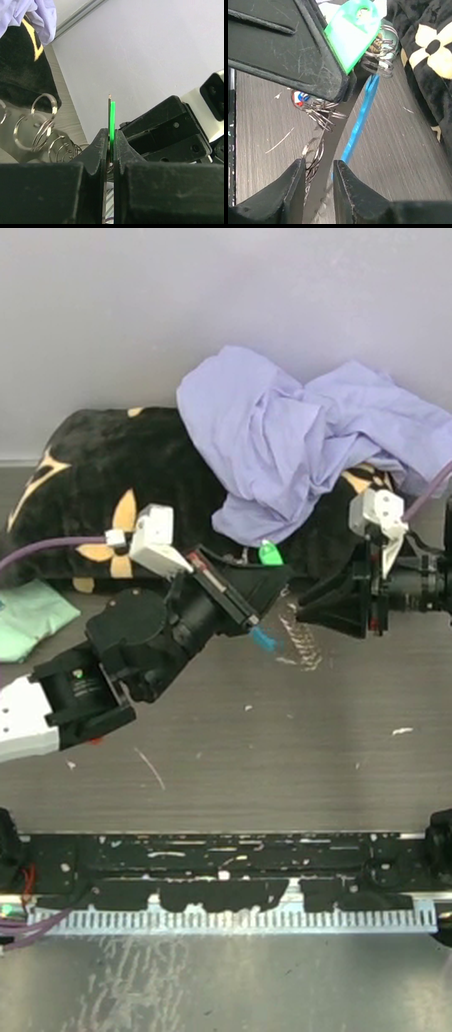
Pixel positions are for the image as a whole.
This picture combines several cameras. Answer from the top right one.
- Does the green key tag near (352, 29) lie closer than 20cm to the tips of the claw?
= yes
